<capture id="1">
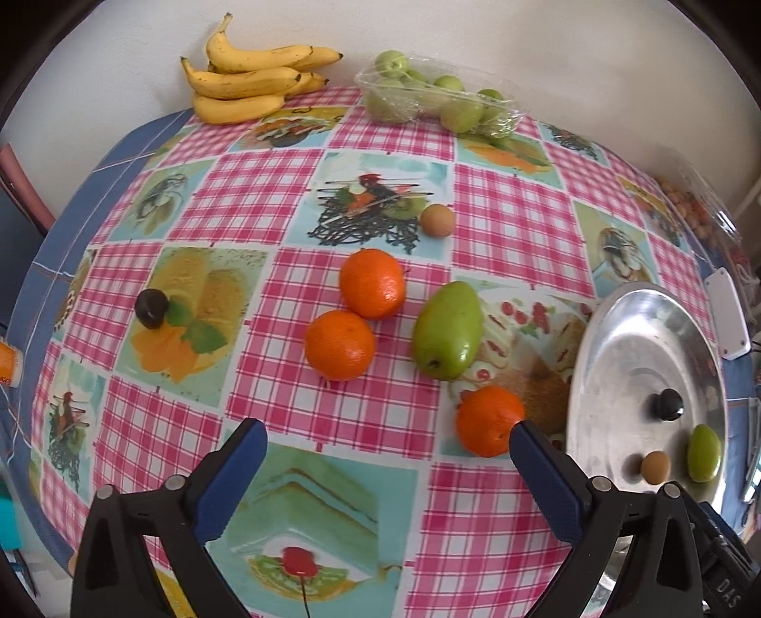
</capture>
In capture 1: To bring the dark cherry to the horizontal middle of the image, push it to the right.
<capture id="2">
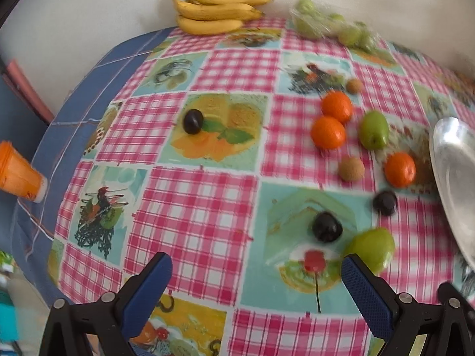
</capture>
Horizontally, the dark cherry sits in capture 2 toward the right.
